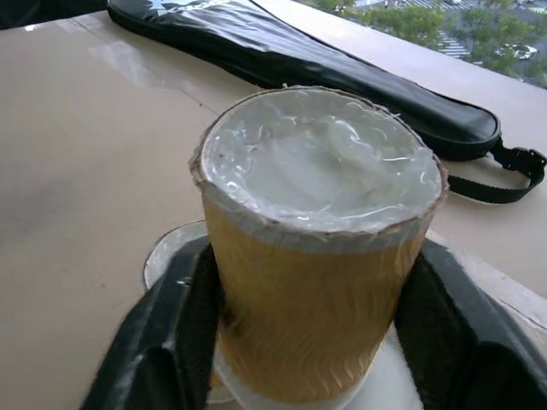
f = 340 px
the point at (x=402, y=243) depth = 66 millimeters
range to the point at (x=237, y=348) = 85 millimeters
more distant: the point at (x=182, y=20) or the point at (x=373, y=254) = The point at (x=182, y=20)
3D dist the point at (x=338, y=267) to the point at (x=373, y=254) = 7 millimeters
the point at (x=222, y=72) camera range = 455 millimeters
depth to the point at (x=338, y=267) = 63 millimeters
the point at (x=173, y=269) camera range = 73 millimeters
